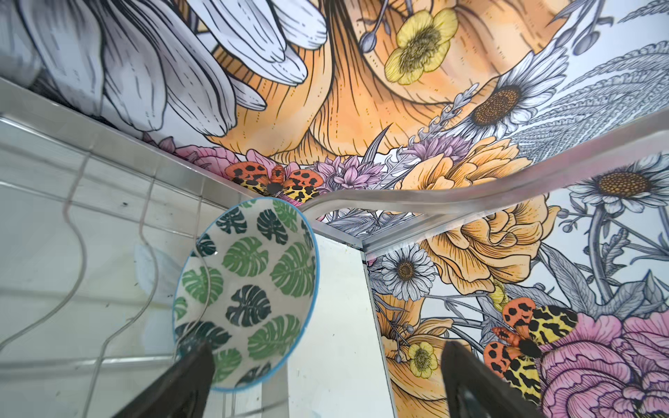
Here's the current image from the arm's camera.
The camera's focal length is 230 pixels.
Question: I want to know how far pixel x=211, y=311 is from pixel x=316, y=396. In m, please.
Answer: Roughly 0.181 m.

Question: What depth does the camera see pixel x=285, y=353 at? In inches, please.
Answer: Close to 5.2 in.

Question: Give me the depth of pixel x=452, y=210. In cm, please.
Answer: Roughly 14.7 cm.

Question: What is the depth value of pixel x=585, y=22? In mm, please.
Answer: 218 mm.

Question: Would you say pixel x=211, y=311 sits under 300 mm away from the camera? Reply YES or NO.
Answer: YES

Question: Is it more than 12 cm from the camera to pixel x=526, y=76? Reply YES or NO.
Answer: YES

